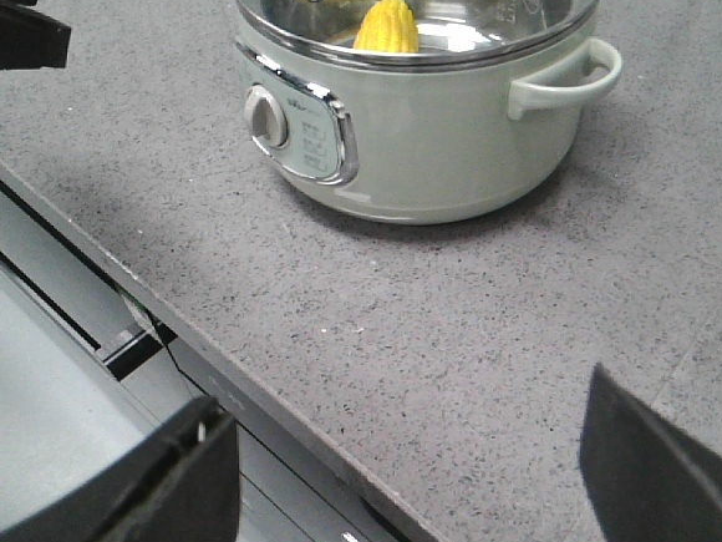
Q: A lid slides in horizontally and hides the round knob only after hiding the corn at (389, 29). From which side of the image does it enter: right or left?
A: Right.
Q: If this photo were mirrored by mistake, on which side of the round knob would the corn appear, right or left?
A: Left.
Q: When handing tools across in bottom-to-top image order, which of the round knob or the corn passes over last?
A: The corn.
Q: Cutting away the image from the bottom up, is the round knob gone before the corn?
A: Yes.
